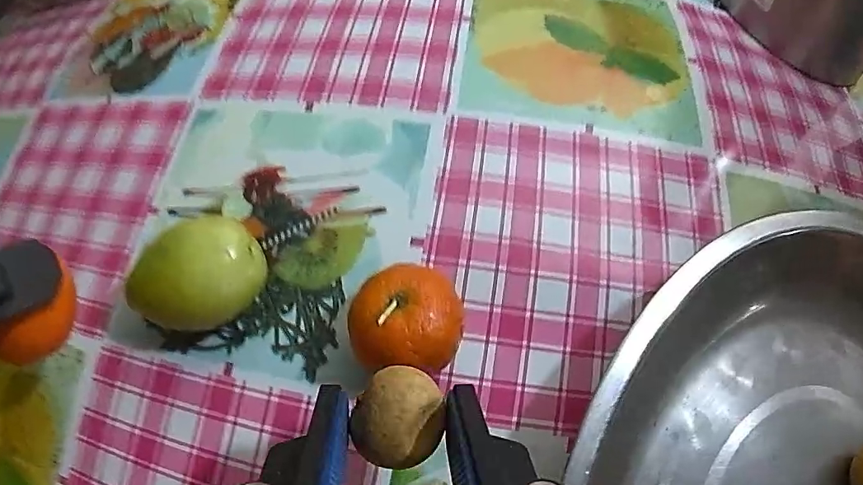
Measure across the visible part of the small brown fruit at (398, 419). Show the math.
Real size ≈ 2.6 cm
Opposite edges: (376, 465), (423, 372)
Size in pixels = √((423 − 376)² + (465 − 372)²) = 104 px
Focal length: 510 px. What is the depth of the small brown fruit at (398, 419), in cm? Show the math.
Depth = focal length × real size ÷ size in pixels = 510 × 2.6 ÷ 104 = 12.8 cm
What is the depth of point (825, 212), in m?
0.14
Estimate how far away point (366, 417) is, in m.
0.12
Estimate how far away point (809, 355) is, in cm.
15.1
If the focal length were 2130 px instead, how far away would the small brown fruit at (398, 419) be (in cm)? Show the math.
Depth = focal length × real size ÷ size in pixels = 2130 × 2.6 ÷ 104 = 53.2 cm
